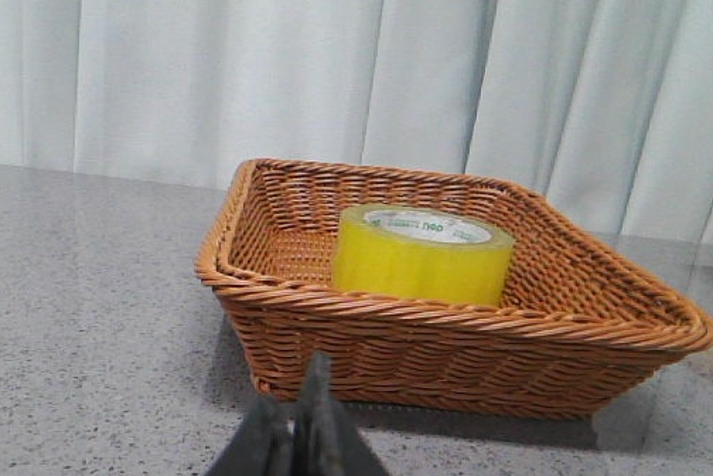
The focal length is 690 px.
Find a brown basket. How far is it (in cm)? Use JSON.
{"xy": [586, 325], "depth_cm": 29.6}
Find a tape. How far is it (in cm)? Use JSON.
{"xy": [403, 251], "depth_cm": 40.0}
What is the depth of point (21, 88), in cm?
74.8
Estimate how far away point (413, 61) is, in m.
0.731
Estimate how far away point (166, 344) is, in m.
0.386
